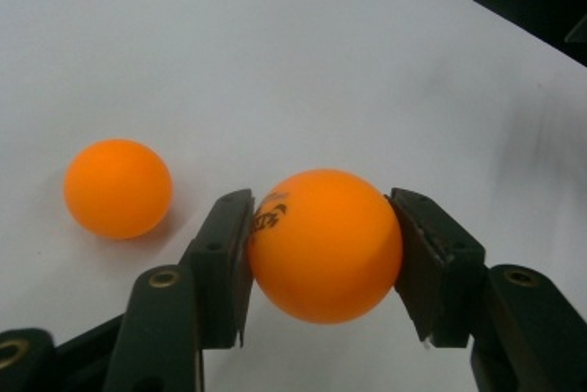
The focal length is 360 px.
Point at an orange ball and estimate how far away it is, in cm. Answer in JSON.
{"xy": [323, 250], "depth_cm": 6.8}
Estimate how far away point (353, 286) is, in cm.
7.1
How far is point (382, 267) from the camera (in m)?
0.073
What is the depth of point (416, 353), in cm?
16.1
